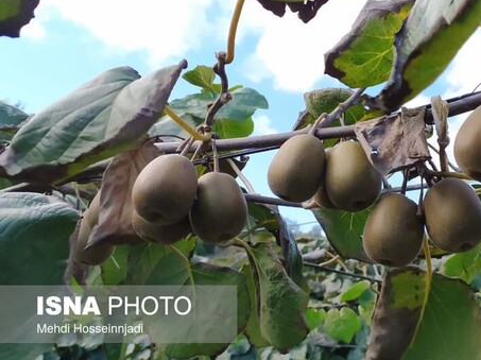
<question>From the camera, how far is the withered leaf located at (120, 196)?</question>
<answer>69.2 centimetres</answer>
